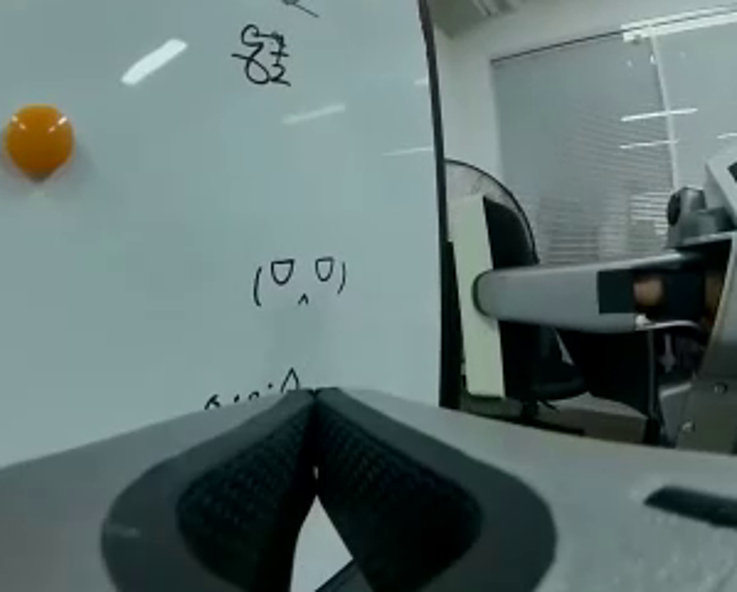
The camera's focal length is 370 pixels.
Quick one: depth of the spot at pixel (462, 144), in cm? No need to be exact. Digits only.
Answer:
256
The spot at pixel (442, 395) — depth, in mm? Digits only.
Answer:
491
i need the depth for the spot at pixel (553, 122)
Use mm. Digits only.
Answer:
2275
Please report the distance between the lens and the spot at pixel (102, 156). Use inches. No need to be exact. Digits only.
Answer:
5
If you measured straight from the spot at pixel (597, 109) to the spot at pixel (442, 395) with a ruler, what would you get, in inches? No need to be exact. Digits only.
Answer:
99
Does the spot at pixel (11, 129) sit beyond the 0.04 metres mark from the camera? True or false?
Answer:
true
